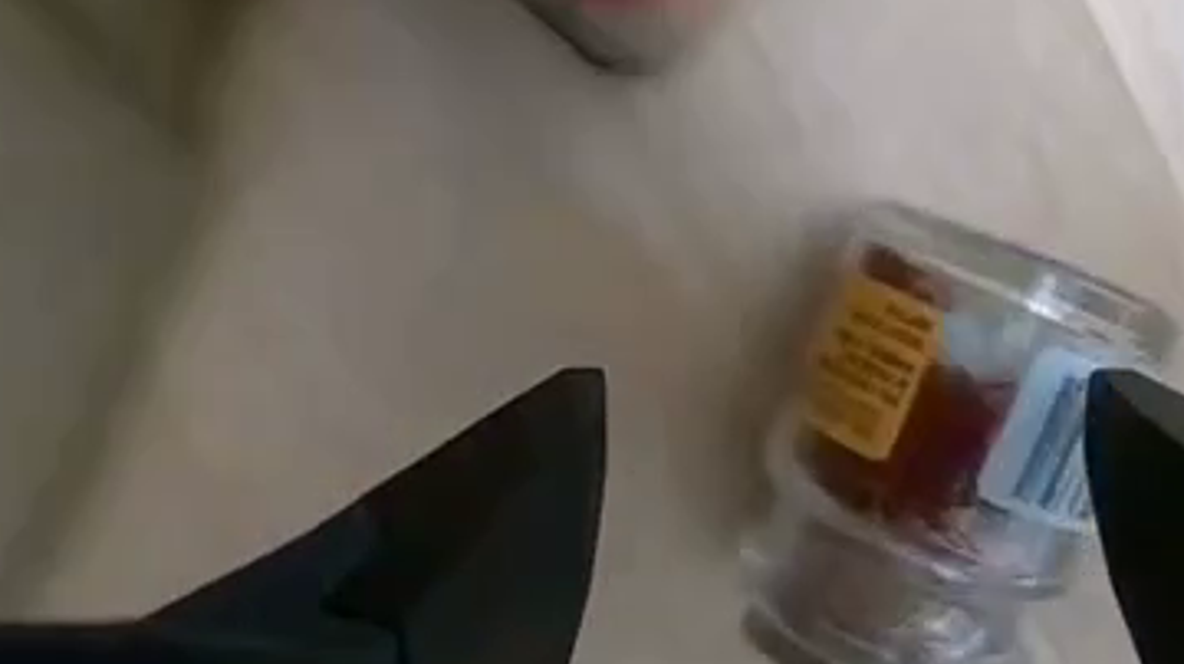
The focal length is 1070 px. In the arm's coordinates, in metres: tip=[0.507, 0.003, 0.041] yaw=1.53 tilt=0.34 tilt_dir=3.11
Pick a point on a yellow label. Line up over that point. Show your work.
Yellow label: at (876, 346)
Spot straight below the gripper: (834, 373)
Gap right in the image ≈ 0.005 m
Gap up in the image ≈ 0.004 m
Image right, in the arm's axes = (cos(yaw), sin(yaw)) = (cos(1.53), sin(1.53)) = (0.041, 0.999)
Image up, in the arm's axes = (-sin(yaw), cos(yaw)) = (-0.999, 0.041)
Move = gap right × image right + gap up × image up = 0.005 × (0.041, 0.999) + 0.004 × (-0.999, 0.041) = (-0.004, 0.005) m
Target = tip + move = (0.507, 0.003) + (-0.004, 0.005) = (0.503, 0.008) m
Length of the move = √((-0.004)² + 0.005²) = 0.006 m
Lined up before moving (within 0.02 m)? 0.006 < 0.02, so yes
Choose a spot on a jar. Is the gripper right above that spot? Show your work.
Jar: at (925, 527)
Spot straight below the gripper: (834, 373)
Gap right in the image ≈ 0.011 m
Gap up in the image ≈ -0.018 m
Image right, in the arm's axes = (cos(yaw), sin(yaw)) = (cos(1.53), sin(1.53)) = (0.041, 0.999)
Image up, in the arm's axes = (-sin(yaw), cos(yaw)) = (-0.999, 0.041)
Move = gap right × image right + gap up × image up = 0.011 × (0.041, 0.999) + (-0.018) × (-0.999, 0.041) = (0.018, 0.010) m
Target = tip + move = (0.507, 0.003) + (0.018, 0.010) = (0.525, 0.013) m
Length of the move = √(0.018² + 0.010²) = 0.021 m
Lined up (within 0.02 m)? 0.021 ≥ 0.02, so no
